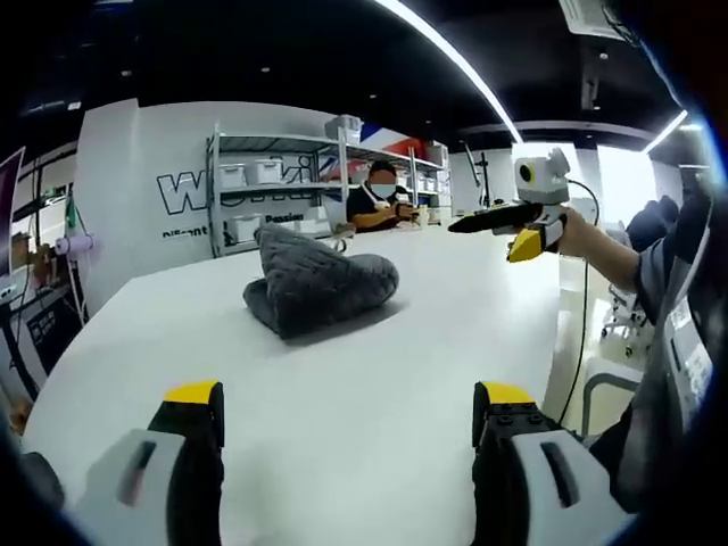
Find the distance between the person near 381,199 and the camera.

approximately 1.794 metres

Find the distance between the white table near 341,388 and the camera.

approximately 0.176 metres

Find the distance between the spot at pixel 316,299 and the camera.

approximately 0.262 metres

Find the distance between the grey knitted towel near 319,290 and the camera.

approximately 0.265 metres

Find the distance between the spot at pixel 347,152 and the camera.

approximately 3.374 metres

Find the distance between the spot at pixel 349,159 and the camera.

approximately 3.727 metres

